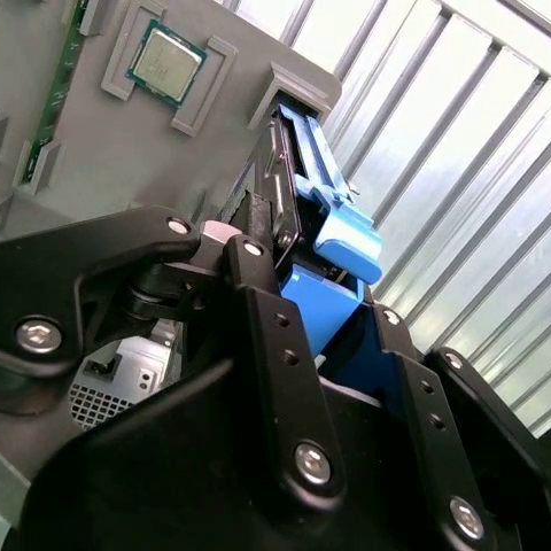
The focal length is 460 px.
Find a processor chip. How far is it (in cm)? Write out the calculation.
Pixel: (164, 68)
Opposite edges: (149, 90), (181, 38)
Apparent span = sqrt((181 - 149)^2 + (90 - 38)^2) = 61 px
True span ≈ 3.6 cm
Depth = focal length * true span / apparent span = 460 * 3.6 / 61 = 27.1 cm
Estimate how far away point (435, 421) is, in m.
0.09
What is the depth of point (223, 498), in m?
0.06
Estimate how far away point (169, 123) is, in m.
0.30
